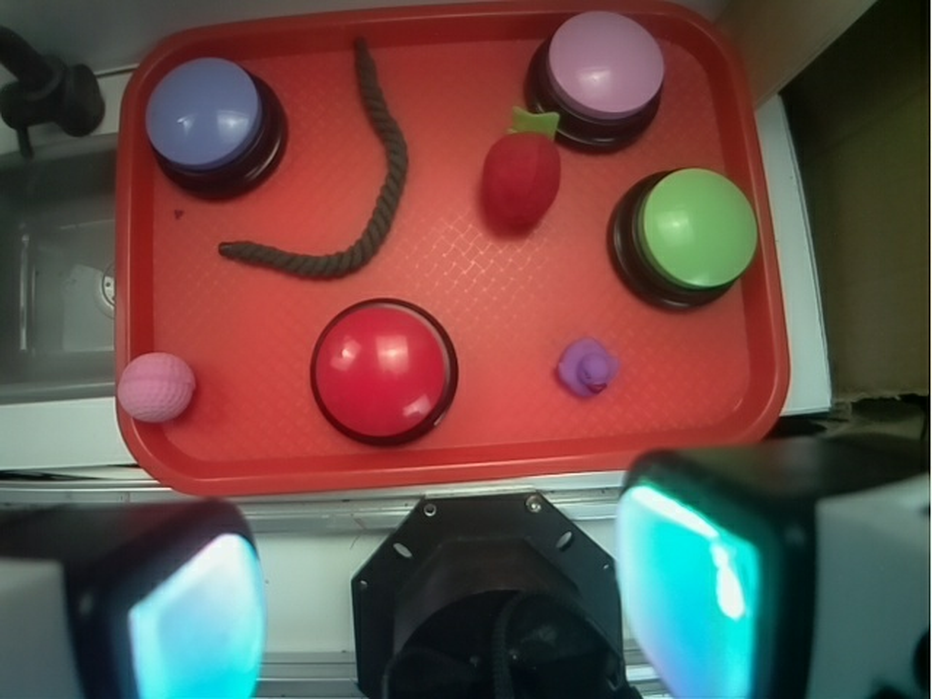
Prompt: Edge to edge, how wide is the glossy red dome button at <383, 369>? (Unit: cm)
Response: 7.9cm

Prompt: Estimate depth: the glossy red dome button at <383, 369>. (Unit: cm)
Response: 25.0cm

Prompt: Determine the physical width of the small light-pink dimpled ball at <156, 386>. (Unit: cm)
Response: 4.1cm

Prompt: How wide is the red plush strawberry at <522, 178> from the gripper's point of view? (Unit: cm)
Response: 4.5cm

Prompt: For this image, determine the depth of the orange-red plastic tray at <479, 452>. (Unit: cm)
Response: 27.8cm

